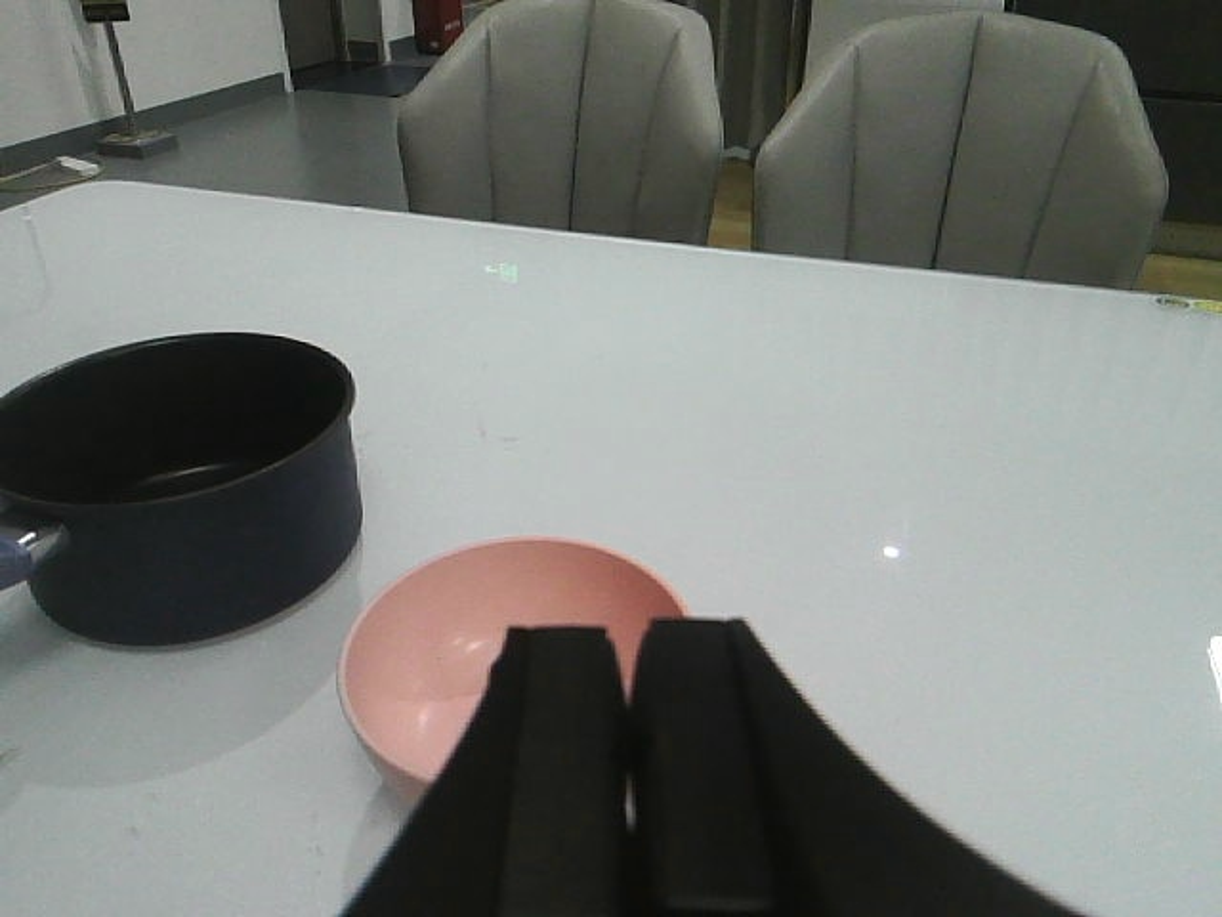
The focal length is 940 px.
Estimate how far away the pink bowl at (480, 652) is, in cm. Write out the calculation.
Physical size ≈ 13.5 cm
Edge pixels: (346, 713), (646, 569)
Size in the image = sqrt((646 - 346)^2 + (713 - 569)^2) = 333 px
Depth = focal length * physical size / size in the image = 940 * 13.5 / 333 = 38.1 cm
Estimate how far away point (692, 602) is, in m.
0.465
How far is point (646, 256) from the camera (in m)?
0.883
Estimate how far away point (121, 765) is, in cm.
37.8
